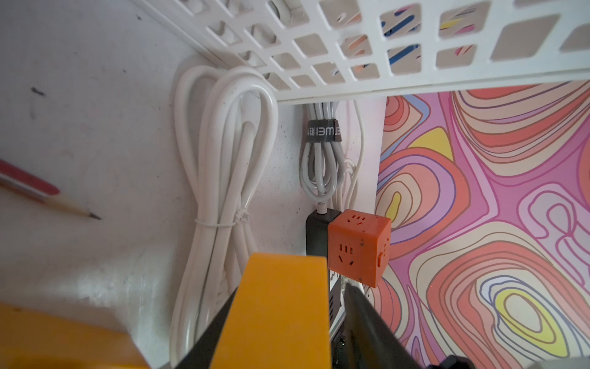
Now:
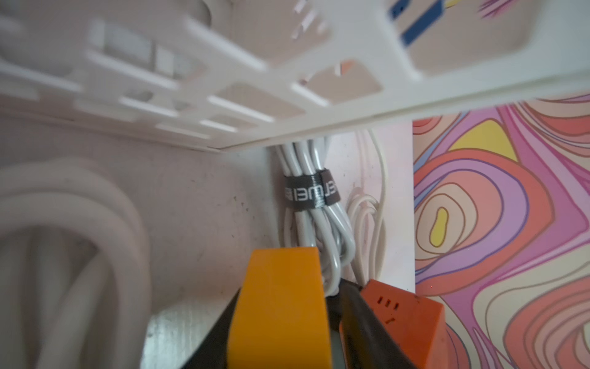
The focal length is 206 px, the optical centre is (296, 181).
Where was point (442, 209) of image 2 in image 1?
[397, 193]
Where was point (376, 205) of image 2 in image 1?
[354, 168]
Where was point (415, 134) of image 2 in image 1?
[385, 131]
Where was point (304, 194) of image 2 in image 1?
[323, 131]
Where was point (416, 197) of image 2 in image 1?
[379, 182]
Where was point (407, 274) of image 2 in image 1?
hidden
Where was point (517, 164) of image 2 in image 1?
[452, 163]
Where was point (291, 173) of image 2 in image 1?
[316, 118]
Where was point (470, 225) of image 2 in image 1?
[415, 207]
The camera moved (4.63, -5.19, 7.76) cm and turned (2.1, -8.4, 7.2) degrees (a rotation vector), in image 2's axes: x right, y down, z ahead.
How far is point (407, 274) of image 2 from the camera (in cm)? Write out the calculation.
Match in image 1: hidden, so can't triangulate
Depth by eye ≈ 42.8 cm
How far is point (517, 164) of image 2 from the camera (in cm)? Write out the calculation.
Match in image 1: (452, 163)
Lens distortion: small
Corrected for the turn = (452, 163) rotated by (-2.1, 8.4, -7.2) degrees = (501, 145)
Shift in y = 145 - 164 = -19 px
Pixels from centre = 145 - 181 = -36 px
Depth = (focal length · move down - pixels from centre · move ahead) / shift = (206 · (-5.19) - (-36) · 7.76) / (-19) = (-1069.14 - (-279.36)) / (-19) = -789.78 / (-19) = 41.6 cm
